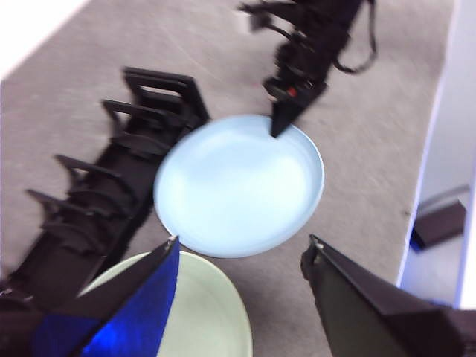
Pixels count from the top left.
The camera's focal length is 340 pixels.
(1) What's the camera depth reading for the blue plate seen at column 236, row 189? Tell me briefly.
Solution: Estimated at 420 mm.
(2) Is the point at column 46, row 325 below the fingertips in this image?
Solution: Yes.
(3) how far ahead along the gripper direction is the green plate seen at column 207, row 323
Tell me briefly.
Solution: 151 mm or so.
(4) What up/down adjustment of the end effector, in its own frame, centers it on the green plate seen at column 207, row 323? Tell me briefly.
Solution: I'd say 181 mm down.
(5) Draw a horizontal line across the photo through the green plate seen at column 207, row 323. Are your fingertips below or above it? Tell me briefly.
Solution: The fingertips appear above the green plate seen at column 207, row 323 in the photo.
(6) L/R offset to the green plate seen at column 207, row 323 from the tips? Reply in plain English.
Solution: Roughly 36 mm left for the green plate seen at column 207, row 323.
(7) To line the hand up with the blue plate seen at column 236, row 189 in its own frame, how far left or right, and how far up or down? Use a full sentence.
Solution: It's 9 mm left and 88 mm down in the gripper's frame.
